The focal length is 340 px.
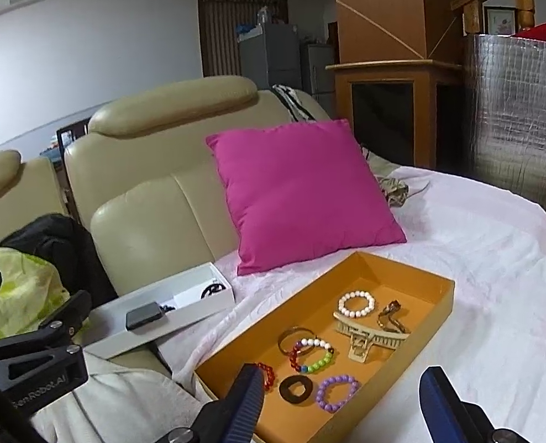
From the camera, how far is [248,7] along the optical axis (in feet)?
14.36

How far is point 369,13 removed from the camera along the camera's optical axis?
3.424 ft

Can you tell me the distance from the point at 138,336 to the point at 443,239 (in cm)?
71.2

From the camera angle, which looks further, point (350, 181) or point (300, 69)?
point (300, 69)

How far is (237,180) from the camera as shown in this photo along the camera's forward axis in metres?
0.76

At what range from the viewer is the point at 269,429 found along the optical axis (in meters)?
0.37

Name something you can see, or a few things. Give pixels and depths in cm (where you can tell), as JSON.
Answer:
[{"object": "white box", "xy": [168, 315], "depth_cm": 58.4}, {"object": "white bead bracelet", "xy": [357, 304]}, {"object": "orange tray", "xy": [408, 357], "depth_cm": 39.5}]

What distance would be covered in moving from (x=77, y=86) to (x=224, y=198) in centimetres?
375.2

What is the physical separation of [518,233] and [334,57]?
5.06m

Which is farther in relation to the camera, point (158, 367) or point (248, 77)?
point (248, 77)

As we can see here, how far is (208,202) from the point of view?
0.80 m

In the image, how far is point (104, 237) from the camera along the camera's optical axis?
736mm

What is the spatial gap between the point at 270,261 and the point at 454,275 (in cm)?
37.7

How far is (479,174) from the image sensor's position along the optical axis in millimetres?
1126

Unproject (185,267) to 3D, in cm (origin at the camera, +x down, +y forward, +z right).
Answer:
(9.7, 74.6, -19.8)

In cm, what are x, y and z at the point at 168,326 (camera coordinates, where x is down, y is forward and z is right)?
(18.4, 58.9, -20.0)

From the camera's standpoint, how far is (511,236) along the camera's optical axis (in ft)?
2.12

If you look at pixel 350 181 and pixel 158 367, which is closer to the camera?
pixel 158 367
